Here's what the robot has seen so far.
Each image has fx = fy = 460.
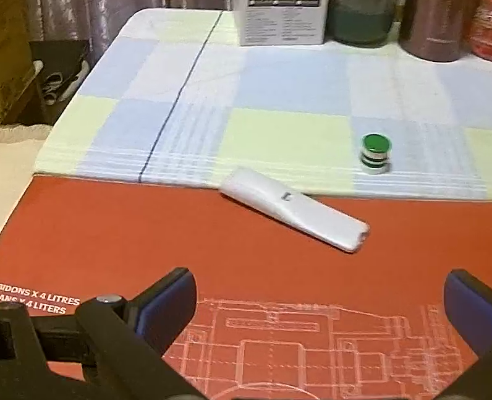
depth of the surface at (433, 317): 34.7 cm
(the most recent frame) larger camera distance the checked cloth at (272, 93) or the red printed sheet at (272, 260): the checked cloth
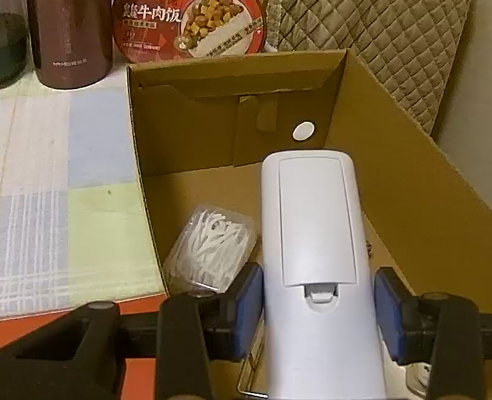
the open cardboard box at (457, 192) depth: 31.0 cm
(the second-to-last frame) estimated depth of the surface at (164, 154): 50.0 cm
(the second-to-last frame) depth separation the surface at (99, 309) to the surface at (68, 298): 26.5 cm
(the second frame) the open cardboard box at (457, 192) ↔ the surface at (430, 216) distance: 4.3 cm
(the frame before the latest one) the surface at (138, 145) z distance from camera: 50.9 cm
